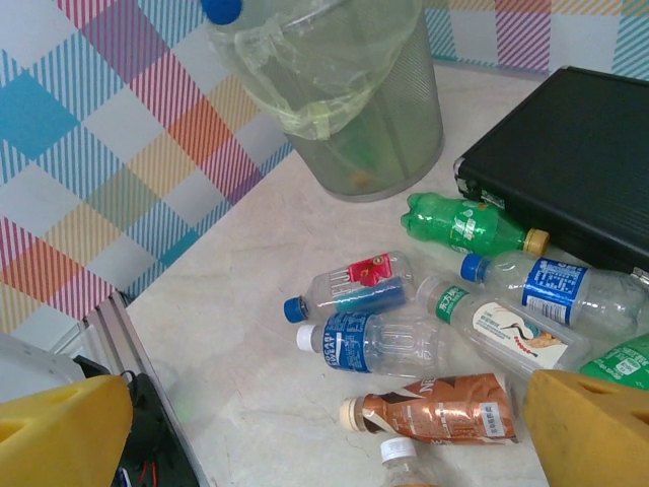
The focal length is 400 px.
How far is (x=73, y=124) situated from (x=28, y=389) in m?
0.390

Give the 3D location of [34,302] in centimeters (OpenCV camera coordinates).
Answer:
(-47.3, 9.6, 65.6)

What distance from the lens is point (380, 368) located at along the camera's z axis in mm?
399

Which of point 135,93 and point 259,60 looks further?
point 135,93

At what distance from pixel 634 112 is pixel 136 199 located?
2.305ft

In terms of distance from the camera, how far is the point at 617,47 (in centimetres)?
52.2

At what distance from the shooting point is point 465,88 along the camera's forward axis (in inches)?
25.77

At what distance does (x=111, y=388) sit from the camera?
0.284ft

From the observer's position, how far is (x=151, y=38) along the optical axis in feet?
1.931

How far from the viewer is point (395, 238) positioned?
53.5 cm

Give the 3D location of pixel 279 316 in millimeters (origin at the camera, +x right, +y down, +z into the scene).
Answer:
(-55, 97, 542)

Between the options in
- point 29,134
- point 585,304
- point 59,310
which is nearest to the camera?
point 585,304

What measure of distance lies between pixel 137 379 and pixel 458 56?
75.7cm

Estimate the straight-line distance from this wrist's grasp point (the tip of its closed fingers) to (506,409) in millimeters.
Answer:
281

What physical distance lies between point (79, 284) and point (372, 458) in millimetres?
572

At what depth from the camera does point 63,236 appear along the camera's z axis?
2.088 ft

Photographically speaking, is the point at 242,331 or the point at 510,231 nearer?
the point at 510,231

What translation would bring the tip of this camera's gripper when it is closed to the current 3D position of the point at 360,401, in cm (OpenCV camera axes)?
(3.9, 12.0, 30.2)

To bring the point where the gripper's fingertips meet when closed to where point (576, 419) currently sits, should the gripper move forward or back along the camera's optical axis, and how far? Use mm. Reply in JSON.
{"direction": "back", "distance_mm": 17}

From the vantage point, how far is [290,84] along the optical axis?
1.366ft

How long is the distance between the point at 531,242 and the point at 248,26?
0.362 m

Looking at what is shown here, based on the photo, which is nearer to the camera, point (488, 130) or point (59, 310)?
point (488, 130)

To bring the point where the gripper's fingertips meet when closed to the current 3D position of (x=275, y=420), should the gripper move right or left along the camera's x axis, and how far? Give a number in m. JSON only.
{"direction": "left", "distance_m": 0.053}

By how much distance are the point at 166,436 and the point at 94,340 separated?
275 millimetres

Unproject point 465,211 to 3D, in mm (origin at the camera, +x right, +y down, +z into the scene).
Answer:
(162, -37, 440)

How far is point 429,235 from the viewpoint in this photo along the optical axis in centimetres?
47.7

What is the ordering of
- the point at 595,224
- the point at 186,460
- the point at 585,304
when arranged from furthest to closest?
the point at 186,460 → the point at 595,224 → the point at 585,304
